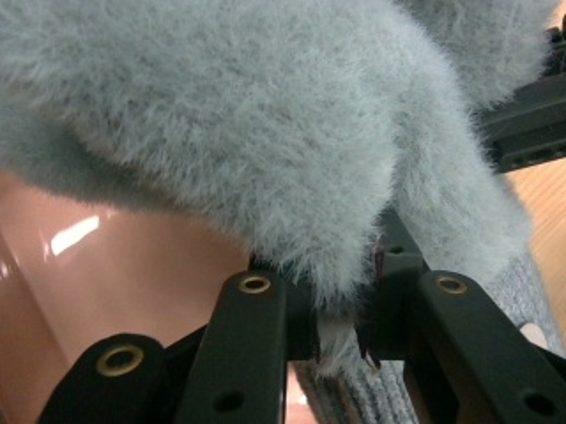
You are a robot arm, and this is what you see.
Input: In this image, is the spot at 75,251 over 0.1 metres away from the camera?
Output: yes
Input: I'd like the distance from the camera to the spot at 105,260. (in m) A rough figure will do. Reply in plain English.
Output: About 0.23 metres from the camera.
Input: Tell me: the spot at 451,285 or the spot at 48,204, which is nearer the camera? Reply in plain English.
Output: The spot at 451,285 sits closer.
